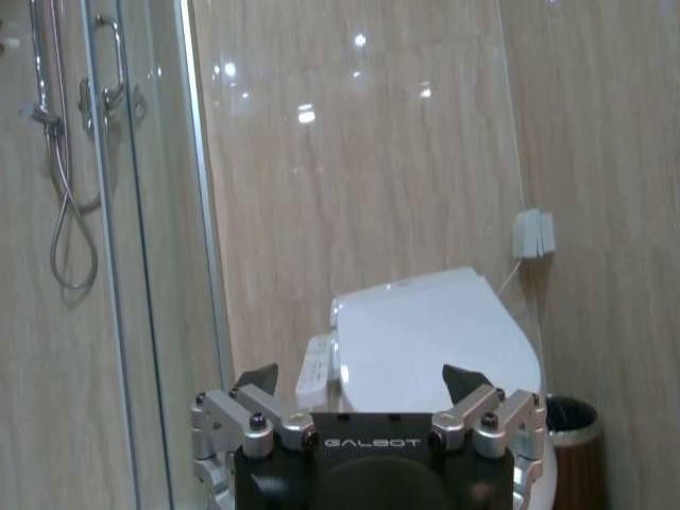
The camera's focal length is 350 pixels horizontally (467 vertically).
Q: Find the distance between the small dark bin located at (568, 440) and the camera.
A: 811mm
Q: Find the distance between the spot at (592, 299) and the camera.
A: 873mm
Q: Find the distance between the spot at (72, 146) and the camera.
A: 1168mm
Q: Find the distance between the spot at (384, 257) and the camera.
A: 1152mm
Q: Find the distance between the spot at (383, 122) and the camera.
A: 1173mm
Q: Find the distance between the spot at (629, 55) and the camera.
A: 701mm
